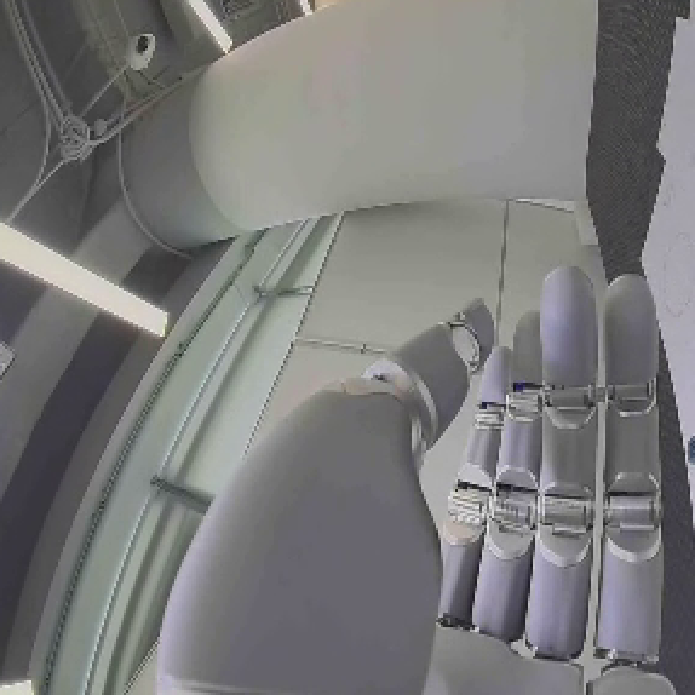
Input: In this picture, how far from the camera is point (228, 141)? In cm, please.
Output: I'd say 139.9 cm.
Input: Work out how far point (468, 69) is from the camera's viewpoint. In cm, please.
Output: About 91.5 cm.
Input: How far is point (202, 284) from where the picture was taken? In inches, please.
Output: That's 71.4 in.
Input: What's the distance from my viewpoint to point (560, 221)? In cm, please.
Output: Close to 139.7 cm.
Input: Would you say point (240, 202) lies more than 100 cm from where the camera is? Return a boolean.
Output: true
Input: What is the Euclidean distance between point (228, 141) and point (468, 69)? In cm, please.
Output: I get 101.6 cm.
